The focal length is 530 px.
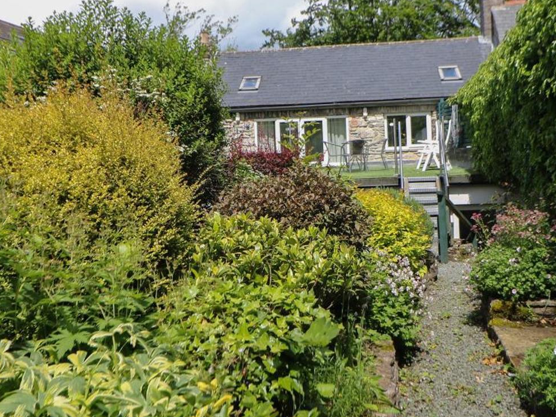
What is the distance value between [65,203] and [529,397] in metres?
3.87

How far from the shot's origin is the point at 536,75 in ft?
20.3

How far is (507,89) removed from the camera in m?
7.56

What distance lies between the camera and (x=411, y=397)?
477 cm

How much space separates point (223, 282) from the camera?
3.43 meters

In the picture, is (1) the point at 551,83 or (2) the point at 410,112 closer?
(1) the point at 551,83

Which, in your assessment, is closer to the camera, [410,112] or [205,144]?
[205,144]

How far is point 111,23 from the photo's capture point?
343 inches

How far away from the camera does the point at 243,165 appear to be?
1068 centimetres

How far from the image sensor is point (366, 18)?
33566 millimetres

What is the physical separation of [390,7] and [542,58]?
2928cm

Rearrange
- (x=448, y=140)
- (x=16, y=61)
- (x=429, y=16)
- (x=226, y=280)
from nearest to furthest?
(x=226, y=280)
(x=16, y=61)
(x=448, y=140)
(x=429, y=16)

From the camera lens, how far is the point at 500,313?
6345 millimetres

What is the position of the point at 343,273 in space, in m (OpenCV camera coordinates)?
(0.56, 0.55, 4.53)

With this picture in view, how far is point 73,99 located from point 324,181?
2959 mm

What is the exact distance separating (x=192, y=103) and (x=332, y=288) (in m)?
5.41

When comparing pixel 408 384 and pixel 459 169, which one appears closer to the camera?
pixel 408 384

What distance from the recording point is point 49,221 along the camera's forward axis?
3840 mm

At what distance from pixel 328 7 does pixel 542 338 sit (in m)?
33.3

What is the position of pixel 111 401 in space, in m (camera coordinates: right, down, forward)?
(-0.59, 0.68, 1.94)

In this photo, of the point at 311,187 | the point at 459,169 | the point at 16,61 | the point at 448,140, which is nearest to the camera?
the point at 311,187

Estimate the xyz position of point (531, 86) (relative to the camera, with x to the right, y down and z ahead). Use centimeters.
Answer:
(309, -149, 635)

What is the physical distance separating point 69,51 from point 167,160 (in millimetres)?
3864
